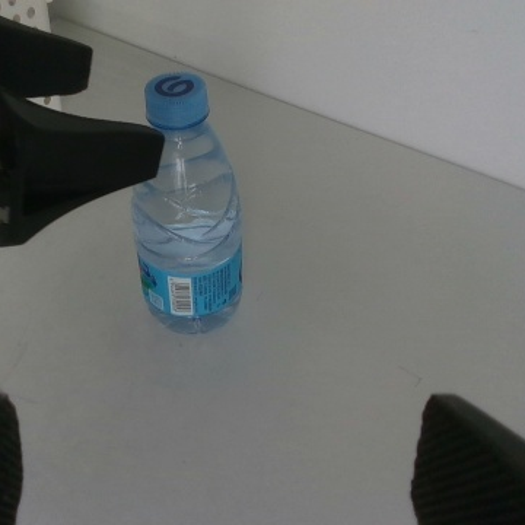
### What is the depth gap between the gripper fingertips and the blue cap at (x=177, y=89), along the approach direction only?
Roughly 24.0 centimetres ahead of the tips.

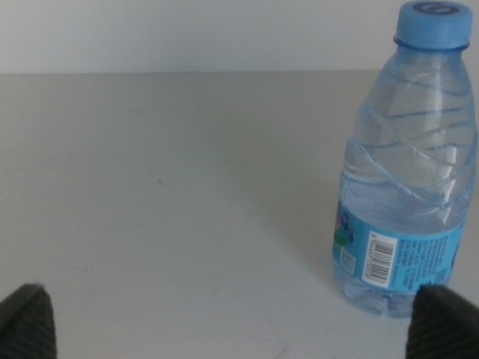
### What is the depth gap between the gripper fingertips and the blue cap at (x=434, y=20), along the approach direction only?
Roughly 15.2 centimetres ahead of the tips.

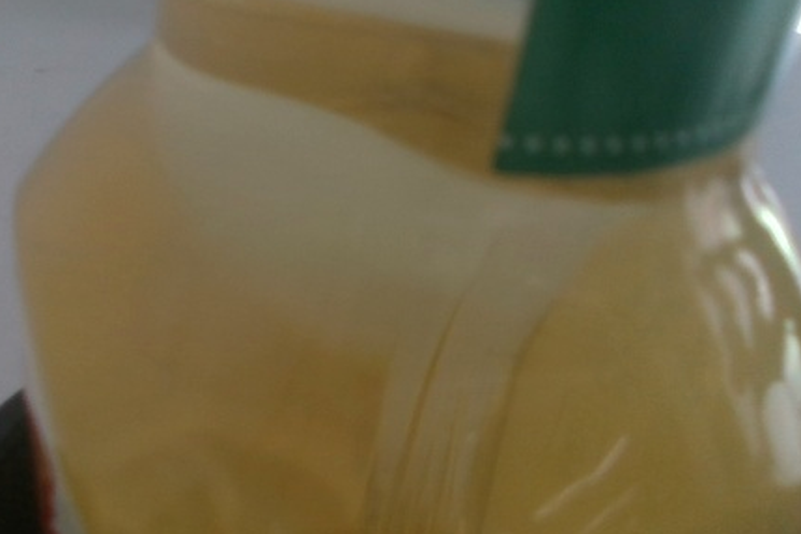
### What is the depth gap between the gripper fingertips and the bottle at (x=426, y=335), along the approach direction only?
Roughly 11.7 centimetres ahead of the tips.

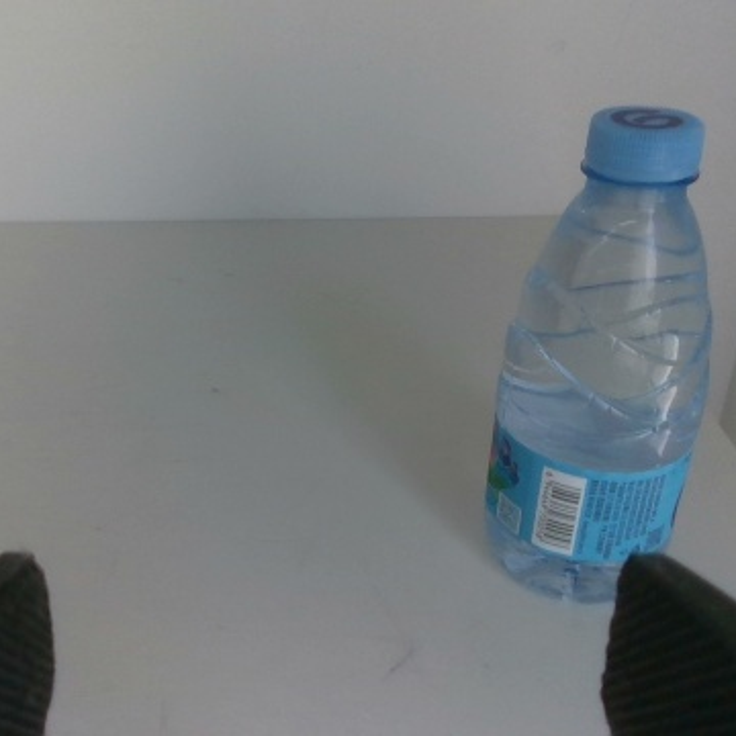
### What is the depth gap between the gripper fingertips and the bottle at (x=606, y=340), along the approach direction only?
Roughly 15.9 centimetres ahead of the tips.

